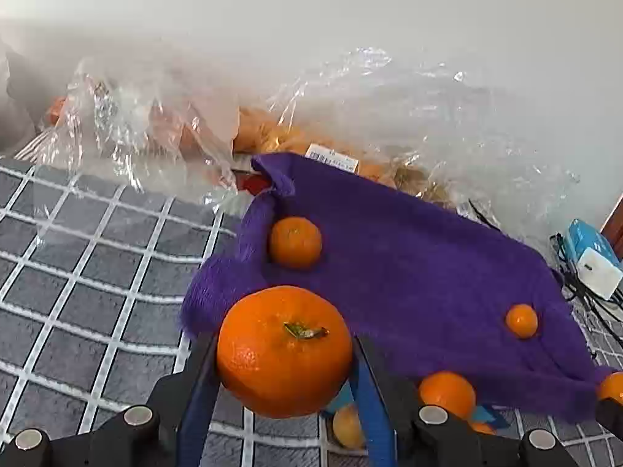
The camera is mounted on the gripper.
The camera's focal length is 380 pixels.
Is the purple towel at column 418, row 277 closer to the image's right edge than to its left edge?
yes

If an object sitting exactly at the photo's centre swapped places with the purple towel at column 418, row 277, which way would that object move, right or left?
right

